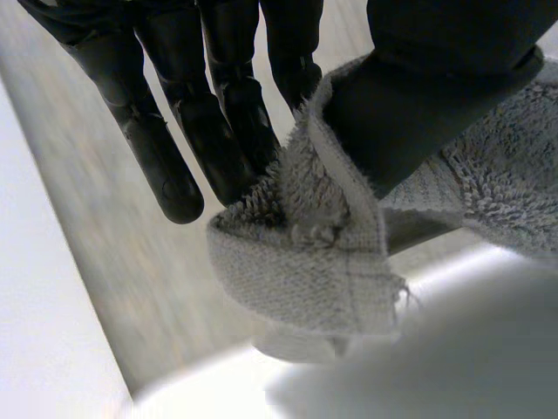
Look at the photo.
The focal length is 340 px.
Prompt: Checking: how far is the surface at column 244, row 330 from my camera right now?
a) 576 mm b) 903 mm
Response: a

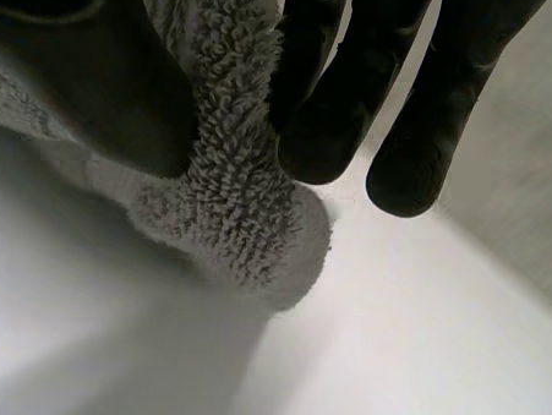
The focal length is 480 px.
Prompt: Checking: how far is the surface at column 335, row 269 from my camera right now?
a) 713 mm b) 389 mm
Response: b

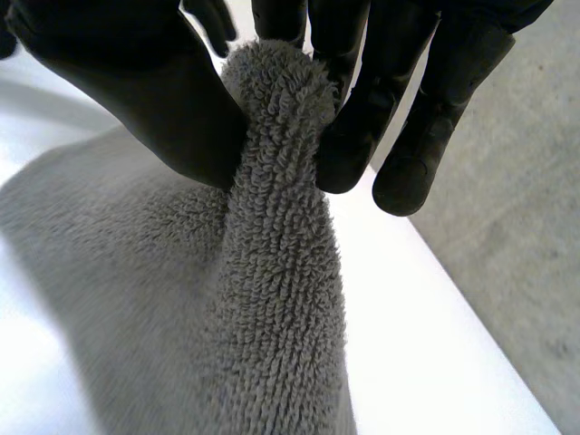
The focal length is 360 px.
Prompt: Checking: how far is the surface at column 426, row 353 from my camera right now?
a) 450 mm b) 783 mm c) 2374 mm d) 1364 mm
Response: a

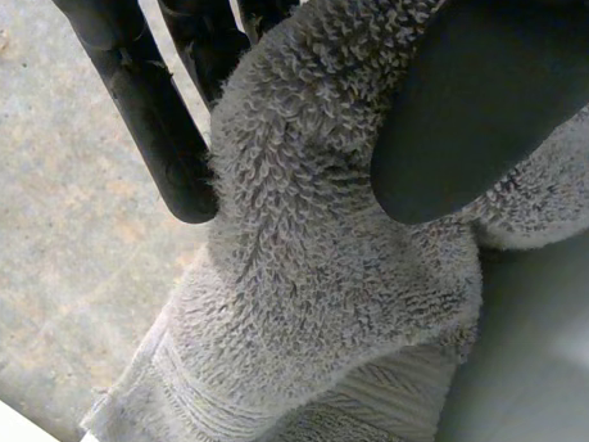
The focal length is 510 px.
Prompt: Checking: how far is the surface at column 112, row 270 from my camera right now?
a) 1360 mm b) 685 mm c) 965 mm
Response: b

